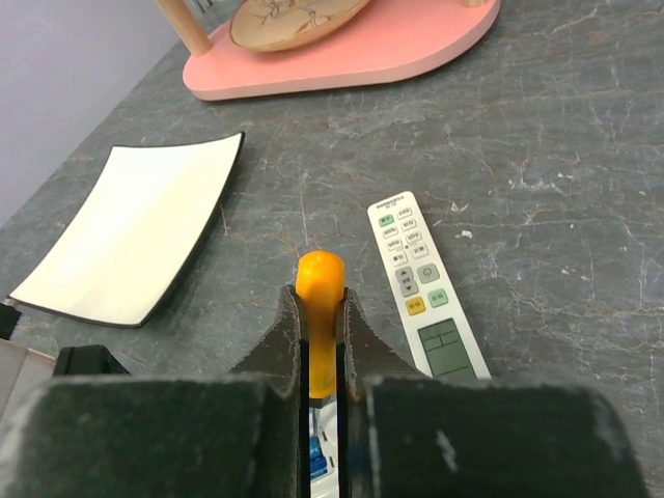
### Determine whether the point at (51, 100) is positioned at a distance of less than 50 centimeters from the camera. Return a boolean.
False

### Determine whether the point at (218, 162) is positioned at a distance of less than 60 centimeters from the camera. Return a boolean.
True

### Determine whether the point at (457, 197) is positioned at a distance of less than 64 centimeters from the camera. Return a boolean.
True

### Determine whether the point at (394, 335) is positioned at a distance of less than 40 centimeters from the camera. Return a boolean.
True

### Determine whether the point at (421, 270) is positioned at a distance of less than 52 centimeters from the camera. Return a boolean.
True

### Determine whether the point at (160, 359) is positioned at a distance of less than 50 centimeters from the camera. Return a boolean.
True

